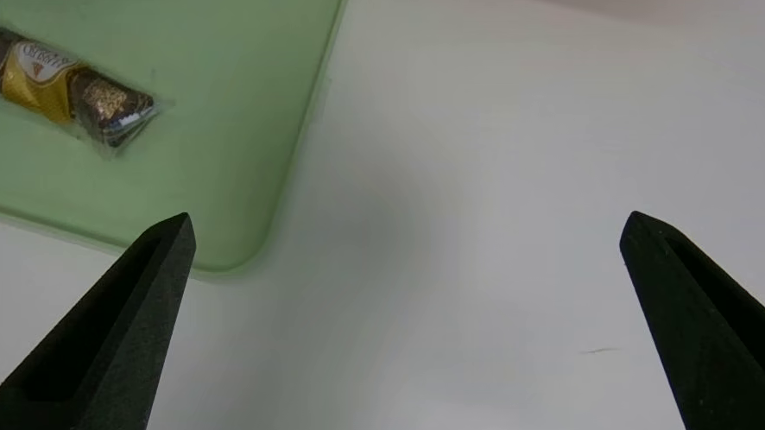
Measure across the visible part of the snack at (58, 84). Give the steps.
Real size: about 3.9 cm
Edges: (44, 116), (71, 57)
Apparent size = sqrt((71 - 44)^2 + (116 - 57)^2) = 65 px
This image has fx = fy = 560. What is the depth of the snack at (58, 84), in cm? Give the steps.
Distance = focal length * real size / apparent size = 560 * 3.9 / 65 = 33.6 cm
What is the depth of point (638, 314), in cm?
32.3
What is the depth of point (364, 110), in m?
0.35
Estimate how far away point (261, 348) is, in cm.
32.8
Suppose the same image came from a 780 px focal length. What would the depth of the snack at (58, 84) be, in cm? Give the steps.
Distance = focal length * real size / apparent size = 780 * 3.9 / 65 = 46.8 cm
